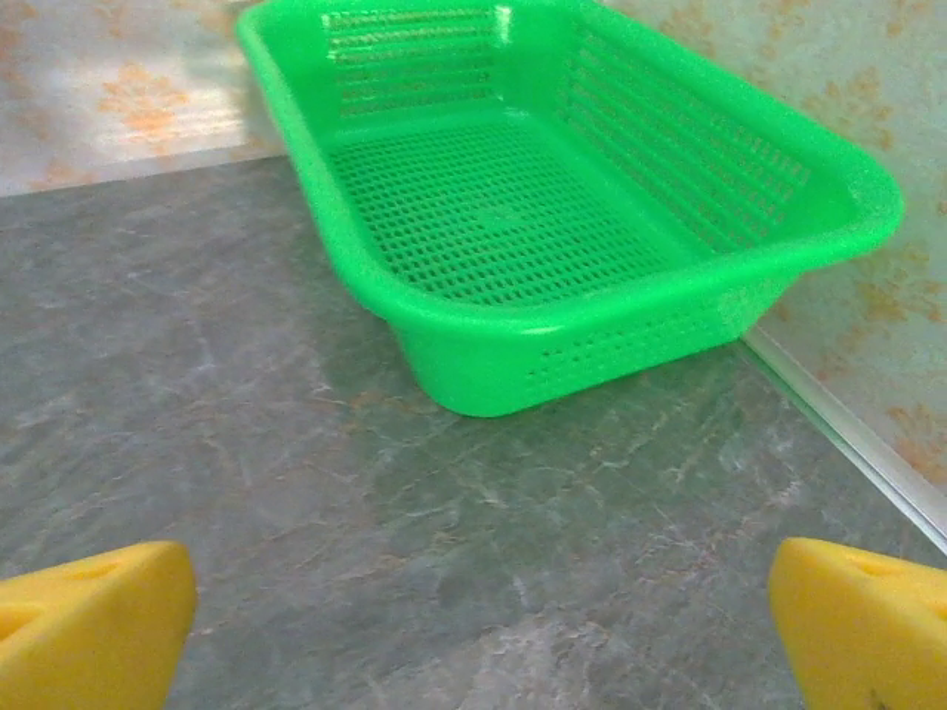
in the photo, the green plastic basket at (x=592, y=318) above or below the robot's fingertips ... above
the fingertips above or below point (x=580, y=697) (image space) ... above
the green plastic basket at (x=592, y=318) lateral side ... right
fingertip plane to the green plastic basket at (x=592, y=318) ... 109 millimetres
